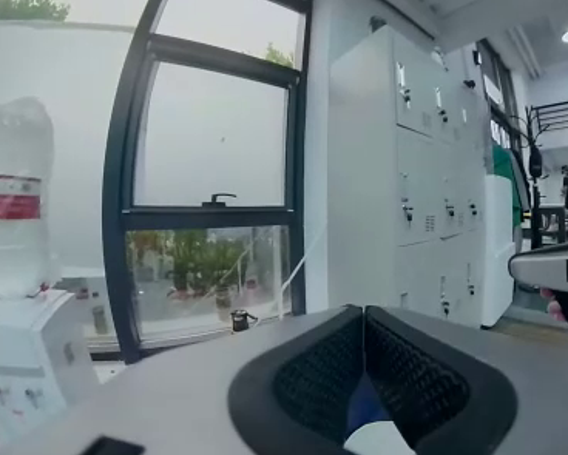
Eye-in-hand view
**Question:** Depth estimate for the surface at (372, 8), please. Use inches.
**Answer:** around 49.1 in

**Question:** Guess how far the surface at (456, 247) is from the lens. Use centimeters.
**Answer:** around 95.0 cm

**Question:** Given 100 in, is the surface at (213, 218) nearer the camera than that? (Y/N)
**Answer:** Y

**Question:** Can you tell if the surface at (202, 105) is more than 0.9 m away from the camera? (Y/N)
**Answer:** Y

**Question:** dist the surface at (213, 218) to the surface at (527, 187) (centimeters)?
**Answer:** around 281.1 cm

